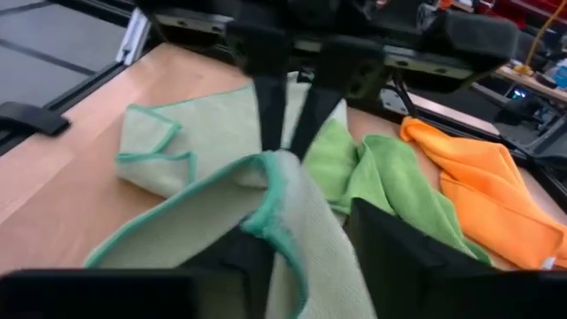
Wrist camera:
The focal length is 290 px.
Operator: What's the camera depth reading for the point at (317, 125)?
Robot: 6.0 inches
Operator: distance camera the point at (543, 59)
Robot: 88.8 inches
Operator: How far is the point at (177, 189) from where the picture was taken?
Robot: 9.7 inches
